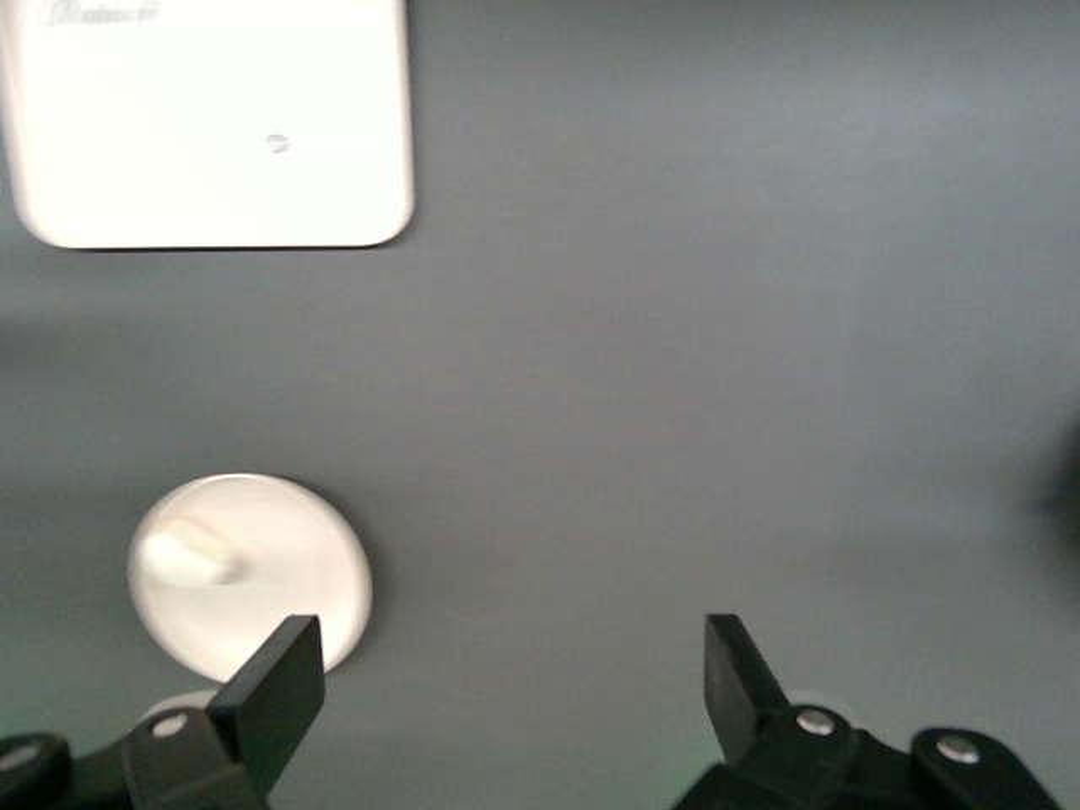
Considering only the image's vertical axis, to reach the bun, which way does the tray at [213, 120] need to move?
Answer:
down
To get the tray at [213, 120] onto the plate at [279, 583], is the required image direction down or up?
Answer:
down
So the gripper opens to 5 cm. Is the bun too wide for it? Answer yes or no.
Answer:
Yes.
